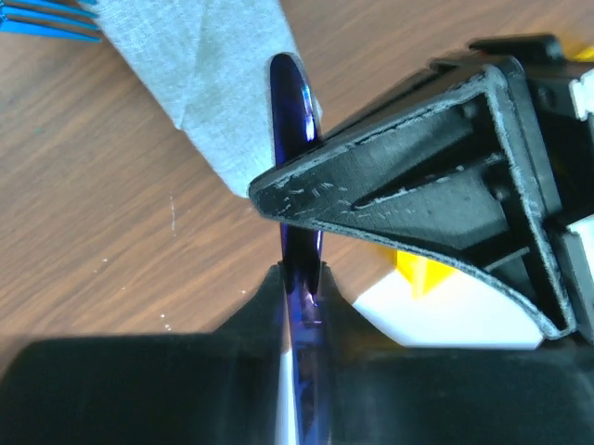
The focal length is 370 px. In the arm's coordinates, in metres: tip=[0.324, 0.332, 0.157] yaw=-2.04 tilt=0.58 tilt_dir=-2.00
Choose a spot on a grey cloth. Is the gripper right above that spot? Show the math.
Grey cloth: at (200, 55)
Going straight down, the gripper lands at: (190, 130)
Error right in the picture ~ 0.017 m
Error up in the picture ~ 0.040 m
Picture right, in the arm's axes = (cos(yaw), sin(yaw)) = (cos(-2.04), sin(-2.04)) = (-0.452, -0.892)
Picture up, in the arm's axes = (-sin(yaw), cos(yaw)) = (0.892, -0.452)
Move = error right * picture right + error up * picture up = 0.017 * (-0.452, -0.892) + 0.040 * (0.892, -0.452) = (0.028, -0.033) m
New position = tip + move = (0.324, 0.332) + (0.028, -0.033) = (0.352, 0.299) m
Distance to move = sqrt(0.028**2 + (-0.033)**2) = 0.043 m
Lined up (within 0.02 m)? 0.043 >= 0.02, so no
